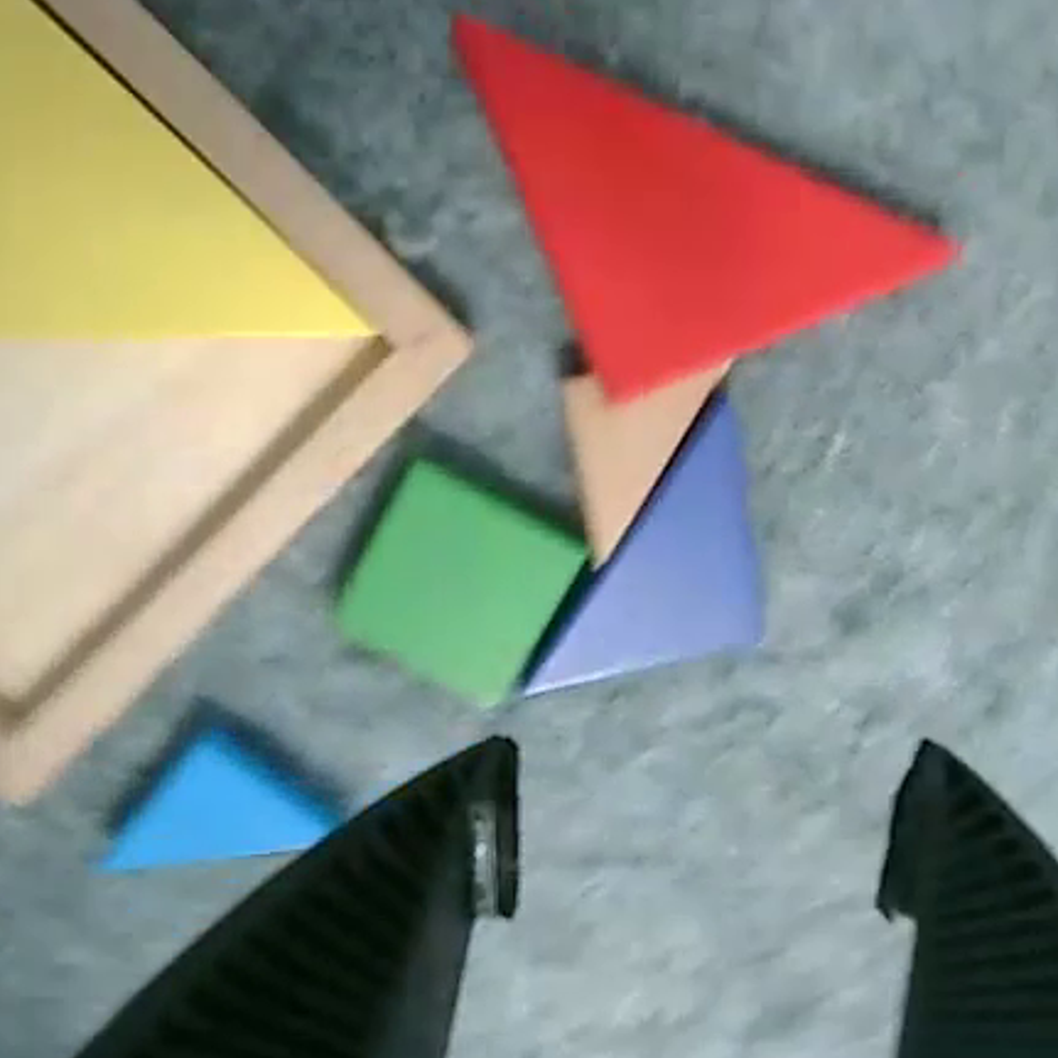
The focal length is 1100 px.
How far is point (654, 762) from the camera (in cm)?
22.5
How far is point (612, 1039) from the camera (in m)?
0.240
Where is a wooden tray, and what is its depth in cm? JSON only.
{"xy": [15, 521], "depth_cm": 20.1}
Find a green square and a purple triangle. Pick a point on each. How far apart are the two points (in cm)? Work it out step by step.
Green square: at (457, 583), depth ≈ 20.3 cm
Purple triangle: at (676, 595), depth ≈ 20.6 cm
Offset in the image plane ≈ 4.0 cm
Depth offset = 20.6 - 20.3 = 0.3 cm
Straight-line distance = √(offset in the image plane² + depth offset²) = √(4.0² + 0.3²) = 4.0 cm
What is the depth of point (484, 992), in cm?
23.4
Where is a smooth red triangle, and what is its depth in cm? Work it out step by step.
Pixel: (693, 246)
Opposite edges: (594, 369), (710, 126)
Size in pixels = √((710 - 594)² + (369 - 126)²) = 269 px
Actual size ≈ 4.6 cm
Depth = focal length · actual size / size in pixels = 1100 · 4.6 / 269 = 18.8 cm
